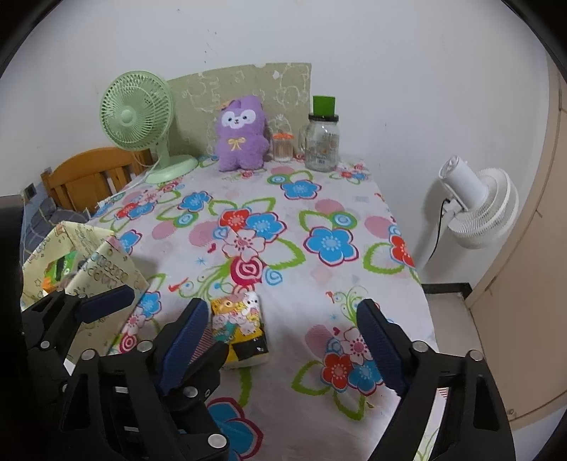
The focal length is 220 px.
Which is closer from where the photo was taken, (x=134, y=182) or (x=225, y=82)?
(x=225, y=82)

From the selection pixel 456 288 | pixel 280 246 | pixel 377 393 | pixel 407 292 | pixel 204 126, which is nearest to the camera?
pixel 377 393

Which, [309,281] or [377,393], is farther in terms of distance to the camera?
[309,281]

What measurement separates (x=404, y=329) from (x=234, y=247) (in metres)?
0.250

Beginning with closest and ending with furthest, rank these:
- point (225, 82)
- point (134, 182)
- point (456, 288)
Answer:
point (225, 82)
point (134, 182)
point (456, 288)

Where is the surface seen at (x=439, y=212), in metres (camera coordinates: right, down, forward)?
(0.612, -0.118, 0.678)

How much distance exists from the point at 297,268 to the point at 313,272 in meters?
0.021

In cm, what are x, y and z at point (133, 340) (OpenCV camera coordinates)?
(-17.6, 11.5, 19.5)

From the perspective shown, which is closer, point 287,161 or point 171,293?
point 171,293

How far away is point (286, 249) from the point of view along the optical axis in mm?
307

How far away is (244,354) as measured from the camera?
0.172m

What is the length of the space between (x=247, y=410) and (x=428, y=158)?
782mm

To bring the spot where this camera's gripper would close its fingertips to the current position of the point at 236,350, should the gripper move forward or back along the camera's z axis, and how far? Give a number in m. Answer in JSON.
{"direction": "forward", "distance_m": 0.045}

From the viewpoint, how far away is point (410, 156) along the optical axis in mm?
568

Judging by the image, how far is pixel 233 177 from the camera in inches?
19.67

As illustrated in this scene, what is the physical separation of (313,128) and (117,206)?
52.6cm

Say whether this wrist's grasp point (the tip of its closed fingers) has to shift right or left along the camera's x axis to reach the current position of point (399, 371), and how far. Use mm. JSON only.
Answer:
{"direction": "right", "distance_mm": 40}

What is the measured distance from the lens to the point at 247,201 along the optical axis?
406mm

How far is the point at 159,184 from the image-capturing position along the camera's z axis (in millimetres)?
510

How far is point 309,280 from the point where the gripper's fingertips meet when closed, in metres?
0.139

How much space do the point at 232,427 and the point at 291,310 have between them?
141mm

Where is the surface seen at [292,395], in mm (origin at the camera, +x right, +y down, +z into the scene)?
(10, 137, 162)

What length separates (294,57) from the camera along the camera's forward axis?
0.430 metres

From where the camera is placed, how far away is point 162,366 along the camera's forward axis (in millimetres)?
60

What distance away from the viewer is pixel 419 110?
46.6cm

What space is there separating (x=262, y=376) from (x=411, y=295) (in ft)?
0.659

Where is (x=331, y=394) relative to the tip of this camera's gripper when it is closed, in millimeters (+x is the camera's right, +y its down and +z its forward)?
(44, 101, 31)
